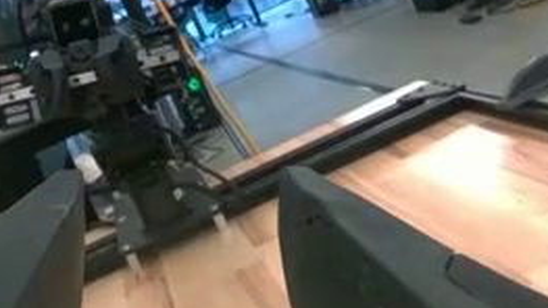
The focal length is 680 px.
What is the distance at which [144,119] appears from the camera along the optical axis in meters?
0.733

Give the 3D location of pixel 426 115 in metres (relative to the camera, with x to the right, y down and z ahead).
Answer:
(0.168, -0.047, 0.830)

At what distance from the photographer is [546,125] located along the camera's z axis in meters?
0.701

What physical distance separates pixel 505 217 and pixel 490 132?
181 millimetres

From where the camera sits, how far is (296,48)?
5.767m

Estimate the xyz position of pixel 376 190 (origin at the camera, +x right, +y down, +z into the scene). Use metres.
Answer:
(0.096, 0.034, 0.714)

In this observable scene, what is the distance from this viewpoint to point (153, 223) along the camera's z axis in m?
0.781

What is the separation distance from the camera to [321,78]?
4.776m

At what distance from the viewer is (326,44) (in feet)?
18.394

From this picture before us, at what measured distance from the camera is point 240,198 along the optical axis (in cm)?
79.1

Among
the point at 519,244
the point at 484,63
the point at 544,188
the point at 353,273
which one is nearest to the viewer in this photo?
the point at 353,273

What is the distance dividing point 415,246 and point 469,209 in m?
0.548

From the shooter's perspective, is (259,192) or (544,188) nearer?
(544,188)

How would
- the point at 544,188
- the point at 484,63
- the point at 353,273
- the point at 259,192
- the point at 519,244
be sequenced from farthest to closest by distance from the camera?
the point at 484,63 > the point at 259,192 > the point at 544,188 > the point at 519,244 > the point at 353,273

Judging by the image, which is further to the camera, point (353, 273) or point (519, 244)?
point (519, 244)

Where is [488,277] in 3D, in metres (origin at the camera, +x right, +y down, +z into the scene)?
(0.021, 0.012, 0.076)

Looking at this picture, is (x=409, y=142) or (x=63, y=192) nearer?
(x=63, y=192)

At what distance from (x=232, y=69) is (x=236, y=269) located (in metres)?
5.279

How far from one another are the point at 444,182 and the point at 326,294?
0.604 meters

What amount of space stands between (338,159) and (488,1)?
4.438 meters

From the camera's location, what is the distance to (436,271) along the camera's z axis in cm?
7.7

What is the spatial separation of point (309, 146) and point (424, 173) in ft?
0.587

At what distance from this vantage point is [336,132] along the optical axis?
87.6 centimetres
